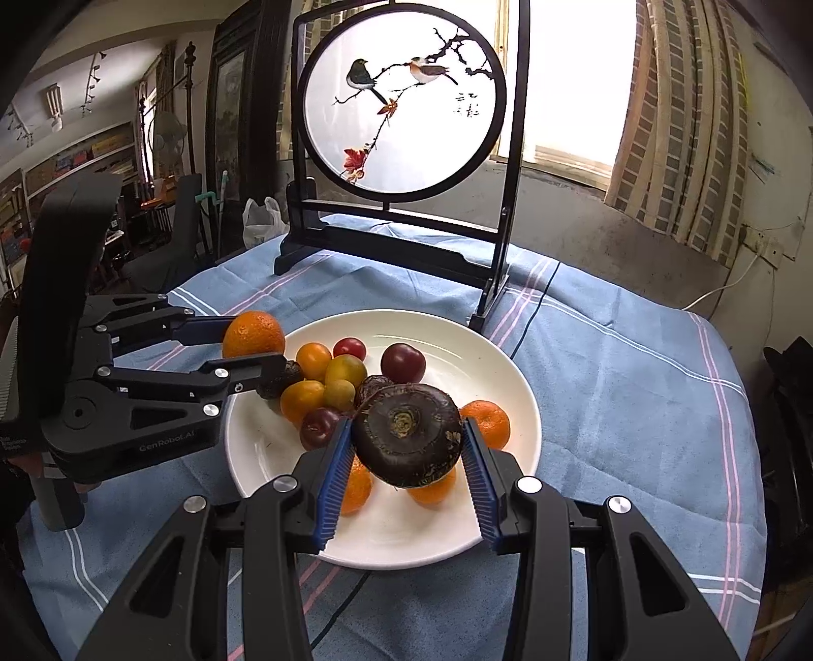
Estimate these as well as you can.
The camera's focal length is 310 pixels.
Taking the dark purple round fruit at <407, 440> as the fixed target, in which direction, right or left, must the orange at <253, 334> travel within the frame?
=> right
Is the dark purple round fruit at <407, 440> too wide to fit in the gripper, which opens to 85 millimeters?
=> no
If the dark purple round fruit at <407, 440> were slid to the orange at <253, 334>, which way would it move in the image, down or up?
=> up
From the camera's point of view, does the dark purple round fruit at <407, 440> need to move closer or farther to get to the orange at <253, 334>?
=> farther
